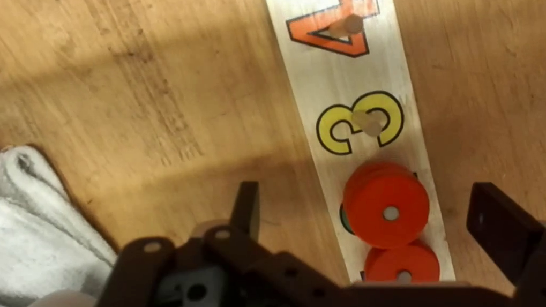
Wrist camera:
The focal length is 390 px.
The camera is separated from the pale rectangular wooden board at x=341, y=75 by 187 millimetres.
Measured from the camera, pixel x=293, y=157 is 201 millimetres away.
The distance between the lens and pixel x=169, y=306 is 112 millimetres.
When pixel x=139, y=258 and pixel x=87, y=104 are compared by distance to the camera, the closer is pixel x=139, y=258.
Looking at pixel x=300, y=269 and pixel x=114, y=61, what sits nearer the lens is pixel x=300, y=269.
Seen from the camera, pixel x=526, y=256 lies at a depth of 121 millimetres.
Taking depth into account, pixel x=114, y=61 and the pale rectangular wooden board at x=341, y=75 are 109 millimetres apart.
